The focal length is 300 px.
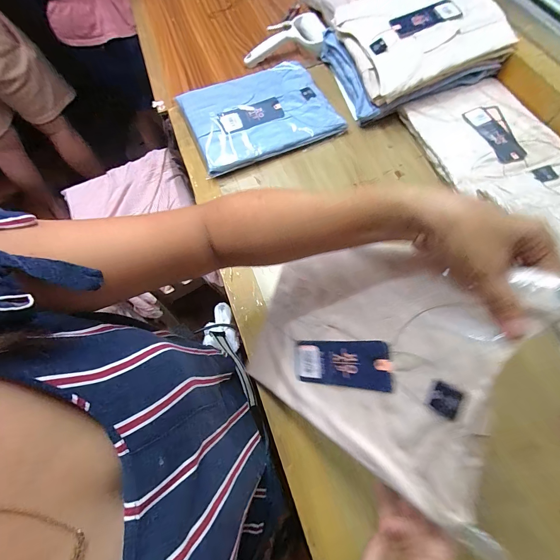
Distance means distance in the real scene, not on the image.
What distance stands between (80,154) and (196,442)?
1.552m

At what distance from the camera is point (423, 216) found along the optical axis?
195 mm

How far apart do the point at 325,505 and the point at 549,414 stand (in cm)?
30.0

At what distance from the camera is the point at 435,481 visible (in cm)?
23.6

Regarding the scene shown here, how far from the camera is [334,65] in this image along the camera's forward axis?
61.7cm

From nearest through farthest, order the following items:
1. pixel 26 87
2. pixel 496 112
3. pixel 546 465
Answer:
1. pixel 546 465
2. pixel 496 112
3. pixel 26 87

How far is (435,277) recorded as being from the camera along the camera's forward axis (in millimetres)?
237

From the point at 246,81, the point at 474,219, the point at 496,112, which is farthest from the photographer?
the point at 246,81

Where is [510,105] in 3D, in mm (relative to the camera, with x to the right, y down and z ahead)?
(415, -314, 532)

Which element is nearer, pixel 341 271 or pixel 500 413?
pixel 341 271

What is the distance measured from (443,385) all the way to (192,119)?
22.92 inches

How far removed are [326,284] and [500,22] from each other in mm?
595

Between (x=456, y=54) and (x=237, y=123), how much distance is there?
394 mm

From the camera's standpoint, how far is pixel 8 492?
131 mm

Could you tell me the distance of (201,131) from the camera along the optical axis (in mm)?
536

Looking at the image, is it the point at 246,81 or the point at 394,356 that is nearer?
the point at 394,356

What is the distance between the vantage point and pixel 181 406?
21.5 centimetres

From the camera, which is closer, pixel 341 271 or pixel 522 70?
pixel 341 271

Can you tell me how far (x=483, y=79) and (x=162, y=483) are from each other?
78.4 centimetres

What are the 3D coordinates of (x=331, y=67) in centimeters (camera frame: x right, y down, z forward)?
(11.1, -45.6, 63.4)

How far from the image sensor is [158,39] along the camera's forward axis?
0.928m

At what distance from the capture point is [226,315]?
591mm

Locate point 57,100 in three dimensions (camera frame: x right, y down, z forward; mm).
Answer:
(-888, -716, 1181)
